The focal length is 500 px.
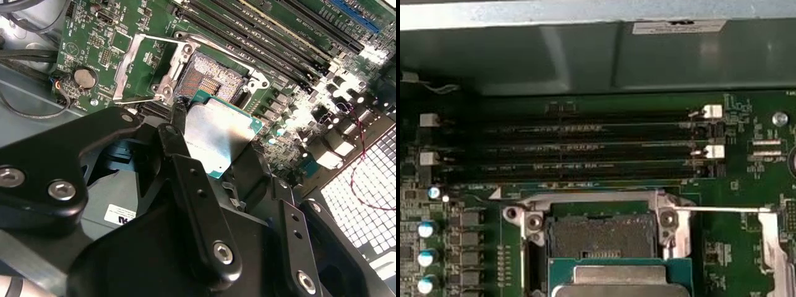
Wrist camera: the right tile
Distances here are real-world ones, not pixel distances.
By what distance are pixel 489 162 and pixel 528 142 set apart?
0.078 ft

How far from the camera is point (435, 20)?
0.405ft

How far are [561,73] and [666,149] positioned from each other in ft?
0.252

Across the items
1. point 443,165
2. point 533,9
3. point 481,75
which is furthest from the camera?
point 443,165

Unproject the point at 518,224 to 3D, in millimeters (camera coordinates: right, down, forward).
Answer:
(-43, 41, 267)

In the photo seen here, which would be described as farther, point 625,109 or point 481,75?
point 625,109

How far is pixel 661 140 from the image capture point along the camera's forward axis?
26.8 cm

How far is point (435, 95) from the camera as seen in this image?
26.7 centimetres

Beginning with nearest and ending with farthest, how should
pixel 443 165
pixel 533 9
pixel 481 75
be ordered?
pixel 533 9 → pixel 481 75 → pixel 443 165

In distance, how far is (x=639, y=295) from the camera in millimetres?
152

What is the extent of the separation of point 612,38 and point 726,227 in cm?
14.0

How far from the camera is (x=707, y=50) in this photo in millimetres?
192

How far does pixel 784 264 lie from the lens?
207mm

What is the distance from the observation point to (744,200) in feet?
0.879

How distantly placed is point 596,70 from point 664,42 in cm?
4.7

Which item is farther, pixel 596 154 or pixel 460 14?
pixel 596 154

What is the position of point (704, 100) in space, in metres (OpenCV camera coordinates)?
(0.057, -0.026, 0.269)

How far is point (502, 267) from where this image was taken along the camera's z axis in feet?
0.872

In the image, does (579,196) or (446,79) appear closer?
(446,79)

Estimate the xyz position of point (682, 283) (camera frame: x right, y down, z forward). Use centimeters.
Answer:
(2.6, 4.2, 15.6)

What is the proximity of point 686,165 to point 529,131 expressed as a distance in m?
0.086

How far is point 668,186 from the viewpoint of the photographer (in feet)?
0.880

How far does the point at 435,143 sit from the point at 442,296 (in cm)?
8.2
